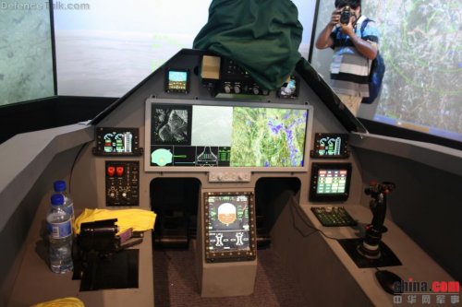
Input: At what distance from the camera does the control stick located at (377,218) appear in feet? Answer in JSON.
Output: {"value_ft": 4.8}
Input: At what distance from the camera does the yellow cloth located at (122,218) appear in feet? Answer in JSON.
Output: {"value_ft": 5.2}
Input: At what distance from the camera does the plastic water bottle located at (59,236) appear in feet? Answer in JSON.
Output: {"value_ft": 4.2}
Input: At what distance from the camera does the upper instrument screen located at (224,135) appear in feet? Answer in JSON.
Output: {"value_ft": 5.6}
